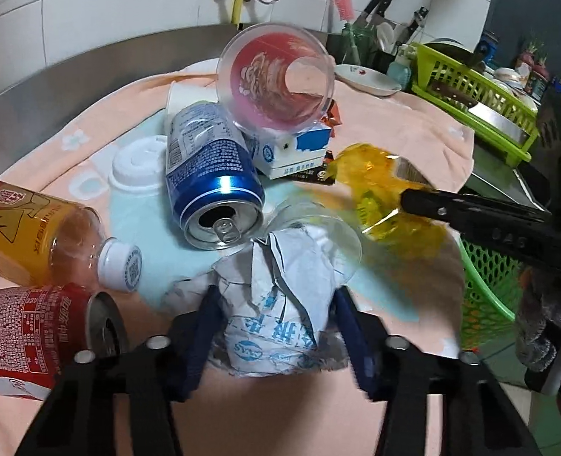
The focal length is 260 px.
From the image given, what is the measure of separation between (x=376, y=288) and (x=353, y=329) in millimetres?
112

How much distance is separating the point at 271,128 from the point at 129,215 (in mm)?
140

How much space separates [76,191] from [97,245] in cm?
13.7

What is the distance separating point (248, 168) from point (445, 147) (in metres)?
0.428

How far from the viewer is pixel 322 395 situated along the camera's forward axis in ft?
0.430

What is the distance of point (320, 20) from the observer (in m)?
0.571

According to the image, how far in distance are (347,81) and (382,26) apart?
0.336 meters

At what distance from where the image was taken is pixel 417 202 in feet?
0.518

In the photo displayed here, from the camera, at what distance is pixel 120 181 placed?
0.220m

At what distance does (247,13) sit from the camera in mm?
508

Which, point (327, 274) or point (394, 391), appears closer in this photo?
point (394, 391)

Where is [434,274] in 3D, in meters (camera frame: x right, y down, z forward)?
(0.140, 0.042, 0.206)

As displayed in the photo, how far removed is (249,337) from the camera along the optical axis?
0.101m

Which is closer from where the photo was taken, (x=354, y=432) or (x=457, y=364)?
(x=457, y=364)

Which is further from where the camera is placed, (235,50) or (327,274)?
(235,50)

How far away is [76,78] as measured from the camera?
23.3 cm

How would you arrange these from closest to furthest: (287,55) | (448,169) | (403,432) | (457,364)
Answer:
1. (403,432)
2. (457,364)
3. (287,55)
4. (448,169)

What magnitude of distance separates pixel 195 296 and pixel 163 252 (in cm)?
8.4

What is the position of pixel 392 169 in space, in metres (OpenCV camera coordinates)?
(0.083, -0.043, 0.180)

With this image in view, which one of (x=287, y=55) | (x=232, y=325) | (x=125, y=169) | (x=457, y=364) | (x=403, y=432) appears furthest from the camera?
(x=125, y=169)

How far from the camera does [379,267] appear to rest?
20.4 centimetres

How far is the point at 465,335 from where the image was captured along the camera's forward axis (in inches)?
12.07

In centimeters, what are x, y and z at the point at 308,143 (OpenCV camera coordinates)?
(2.4, -7.3, 21.7)
